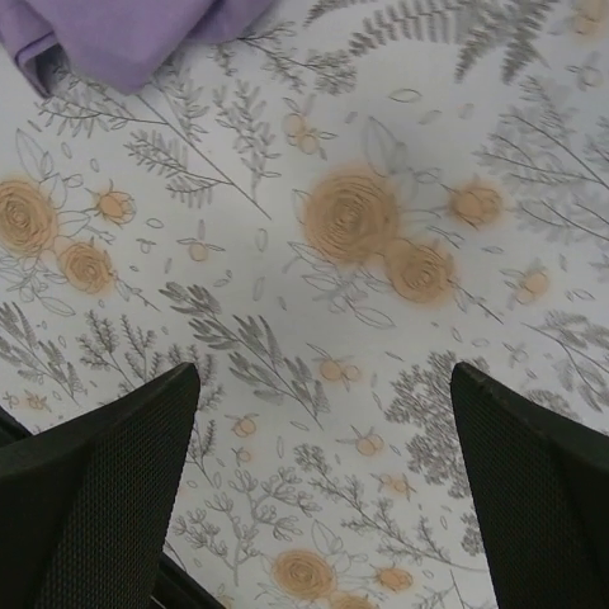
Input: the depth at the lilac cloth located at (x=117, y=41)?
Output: Estimated at 0.191 meters.
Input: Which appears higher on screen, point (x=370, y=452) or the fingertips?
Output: The fingertips are higher in the camera image.
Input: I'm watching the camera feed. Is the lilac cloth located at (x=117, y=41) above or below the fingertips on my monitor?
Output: In the picture, the lilac cloth located at (x=117, y=41) is above the fingertips.
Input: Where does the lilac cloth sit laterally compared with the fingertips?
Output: Estimate: 0.081 meters left.
